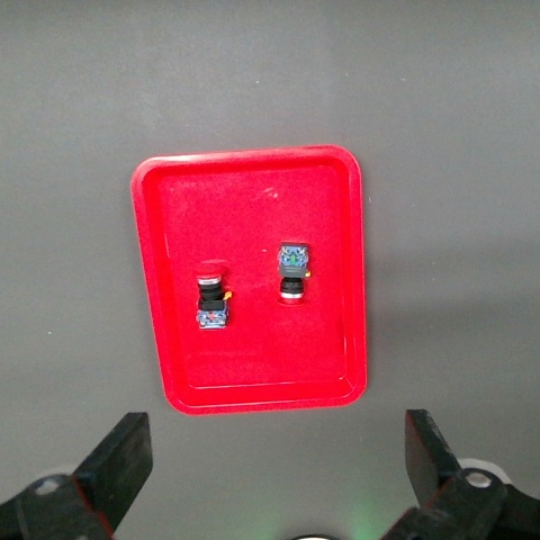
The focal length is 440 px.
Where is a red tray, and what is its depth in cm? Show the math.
Pixel: (225, 208)
Edge pixels: (244, 150), (261, 410)
Span in pixels = sqrt((261 - 244)^2 + (410 - 150)^2) = 261 px
True span ≈ 33.3 cm
Distance = focal length * true span / span in pixels = 440 * 33.3 / 261 = 56.1 cm
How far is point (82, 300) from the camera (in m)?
0.564
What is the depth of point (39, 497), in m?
0.101
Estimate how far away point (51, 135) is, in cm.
50.9
